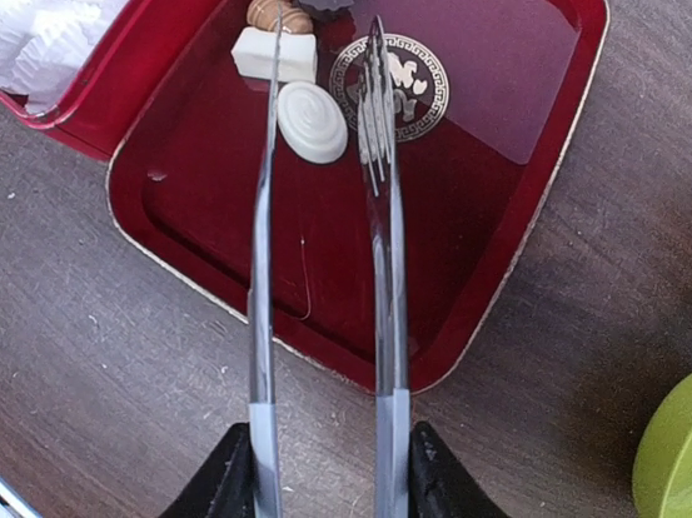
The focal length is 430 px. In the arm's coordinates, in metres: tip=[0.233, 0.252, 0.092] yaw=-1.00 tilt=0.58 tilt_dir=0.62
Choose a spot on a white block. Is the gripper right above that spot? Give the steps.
White block: pixel (252, 54)
Where the gripper would land: (336, 385)
Error right in the image ≈ -0.032 m
Error up in the image ≈ 0.135 m
Image right, in the arm's axes = (cos(yaw), sin(yaw)) = (cos(-1.00), sin(-1.00)) = (0.540, -0.841)
Image up, in the arm's axes = (-sin(yaw), cos(yaw)) = (0.841, 0.540)
Move = error right · image right + error up · image up = -0.032 · (0.540, -0.841) + 0.135 · (0.841, 0.540) = (0.096, 0.100) m
Target = tip + move = (0.233, 0.252) + (0.096, 0.100) = (0.329, 0.352) m
Length of the move = √(0.096² + 0.100²) = 0.139 m
Lined up (within 0.02 m)? 0.139 ≥ 0.02, so no
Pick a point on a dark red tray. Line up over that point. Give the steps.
Dark red tray: pixel (508, 14)
Where the gripper would land: (336, 385)
Error right in the image ≈ 0.095 m
Error up in the image ≈ 0.172 m
Image right, in the arm's axes = (cos(yaw), sin(yaw)) = (cos(-1.00), sin(-1.00)) = (0.540, -0.841)
Image up, in the arm's axes = (-sin(yaw), cos(yaw)) = (0.841, 0.540)
Move = error right · image right + error up · image up = 0.095 · (0.540, -0.841) + 0.172 · (0.841, 0.540) = (0.196, 0.013) m
Target = tip + move = (0.233, 0.252) + (0.196, 0.013) = (0.429, 0.265) m
Length of the move = √(0.196² + 0.013²) = 0.196 m
Lined up to begin with (within 0.02 m)? 0.196 ≥ 0.02, so no
